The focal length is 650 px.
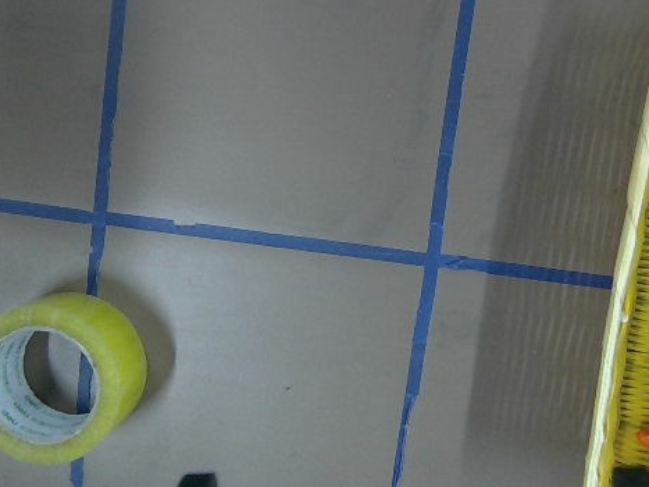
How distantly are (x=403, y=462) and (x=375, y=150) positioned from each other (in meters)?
0.232

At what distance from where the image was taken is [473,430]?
1.549 feet

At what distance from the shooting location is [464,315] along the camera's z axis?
46.4 centimetres

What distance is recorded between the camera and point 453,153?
1.489 feet

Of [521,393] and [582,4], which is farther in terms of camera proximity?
[521,393]

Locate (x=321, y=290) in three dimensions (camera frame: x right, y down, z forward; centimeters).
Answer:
(-0.2, 3.4, 47.1)

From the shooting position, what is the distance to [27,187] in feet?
1.575

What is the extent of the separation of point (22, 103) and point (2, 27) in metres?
0.054

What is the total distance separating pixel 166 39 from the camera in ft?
1.514

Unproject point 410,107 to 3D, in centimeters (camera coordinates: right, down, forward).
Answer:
(6.1, -9.5, 45.3)

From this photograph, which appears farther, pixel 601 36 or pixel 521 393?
pixel 521 393

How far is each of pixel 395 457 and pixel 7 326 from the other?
0.286 m

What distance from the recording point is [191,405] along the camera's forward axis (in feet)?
1.600

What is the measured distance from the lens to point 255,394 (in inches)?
18.99

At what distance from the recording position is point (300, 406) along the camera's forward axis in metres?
0.480

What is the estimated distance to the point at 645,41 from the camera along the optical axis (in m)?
0.436

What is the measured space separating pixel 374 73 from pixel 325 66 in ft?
0.113

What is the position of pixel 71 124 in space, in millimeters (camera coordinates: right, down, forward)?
(-180, -85, 473)

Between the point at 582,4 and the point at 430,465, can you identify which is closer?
the point at 582,4

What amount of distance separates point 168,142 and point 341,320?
0.583 feet

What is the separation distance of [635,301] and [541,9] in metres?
0.214
